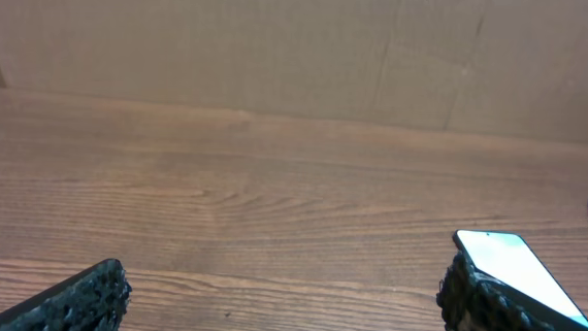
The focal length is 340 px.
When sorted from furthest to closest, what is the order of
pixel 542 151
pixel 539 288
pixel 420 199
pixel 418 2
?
pixel 542 151 → pixel 418 2 → pixel 420 199 → pixel 539 288

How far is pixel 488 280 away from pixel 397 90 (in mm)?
570

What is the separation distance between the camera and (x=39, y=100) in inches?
22.61

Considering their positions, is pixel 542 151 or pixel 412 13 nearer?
pixel 412 13

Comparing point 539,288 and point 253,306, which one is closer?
point 253,306

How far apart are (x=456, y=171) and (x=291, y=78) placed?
0.31 meters

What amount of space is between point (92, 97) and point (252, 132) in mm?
318

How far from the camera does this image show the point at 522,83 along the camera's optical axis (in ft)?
1.97

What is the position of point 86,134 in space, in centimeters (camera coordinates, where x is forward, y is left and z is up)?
(49.2, 31.0, 4.6)

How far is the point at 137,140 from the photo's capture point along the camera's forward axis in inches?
19.25

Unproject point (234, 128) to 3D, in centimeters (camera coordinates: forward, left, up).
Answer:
(55.8, 9.9, 6.2)

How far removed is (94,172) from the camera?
0.41 meters

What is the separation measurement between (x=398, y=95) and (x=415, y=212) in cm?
28.0

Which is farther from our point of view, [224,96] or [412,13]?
[224,96]

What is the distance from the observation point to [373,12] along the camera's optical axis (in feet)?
1.78

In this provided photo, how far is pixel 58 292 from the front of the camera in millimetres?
71

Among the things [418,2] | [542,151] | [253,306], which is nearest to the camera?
[253,306]

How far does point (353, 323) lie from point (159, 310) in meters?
0.16

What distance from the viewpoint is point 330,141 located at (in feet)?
1.80

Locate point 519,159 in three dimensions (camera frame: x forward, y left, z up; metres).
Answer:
(0.566, -0.382, 0.011)

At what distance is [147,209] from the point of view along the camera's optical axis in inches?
14.33

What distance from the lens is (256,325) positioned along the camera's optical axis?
0.26 metres

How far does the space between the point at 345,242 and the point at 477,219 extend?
18.0cm
